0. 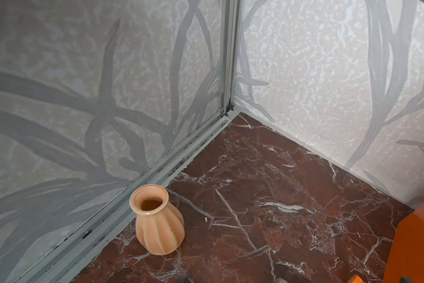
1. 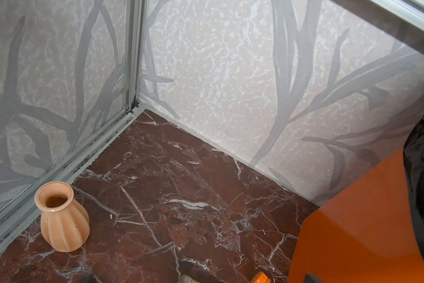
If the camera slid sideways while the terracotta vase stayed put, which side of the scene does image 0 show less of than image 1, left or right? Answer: right
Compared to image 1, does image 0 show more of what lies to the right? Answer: no
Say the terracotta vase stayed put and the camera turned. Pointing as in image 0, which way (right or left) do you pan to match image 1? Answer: right
